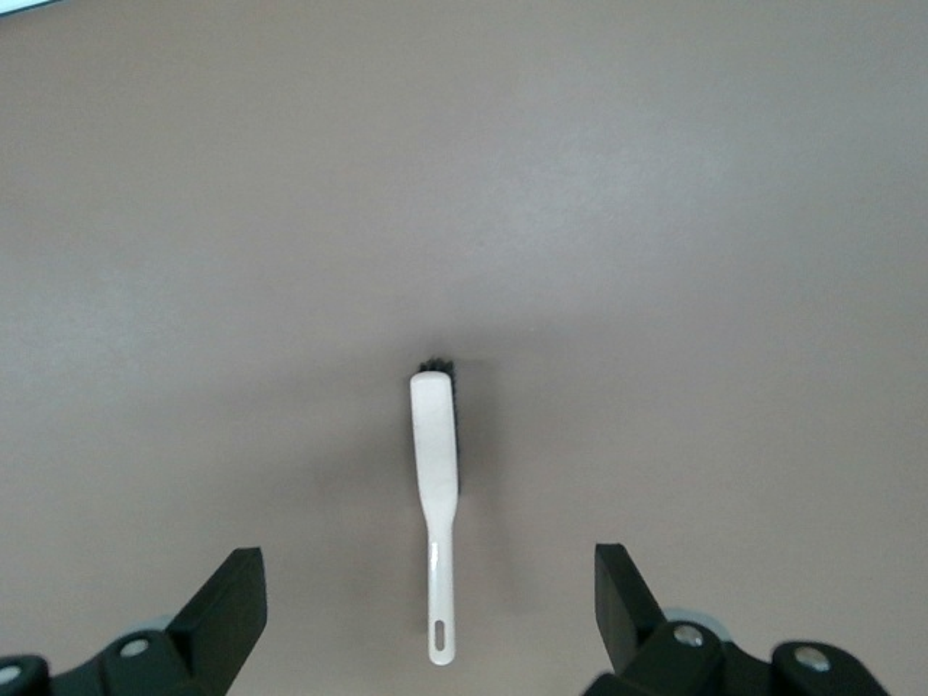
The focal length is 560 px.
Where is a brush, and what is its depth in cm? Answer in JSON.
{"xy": [434, 480], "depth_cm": 53.4}
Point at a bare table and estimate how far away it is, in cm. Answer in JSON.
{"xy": [695, 260], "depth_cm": 53.6}
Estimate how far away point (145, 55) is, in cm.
53.6
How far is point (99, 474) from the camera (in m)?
0.61
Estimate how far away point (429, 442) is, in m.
0.53
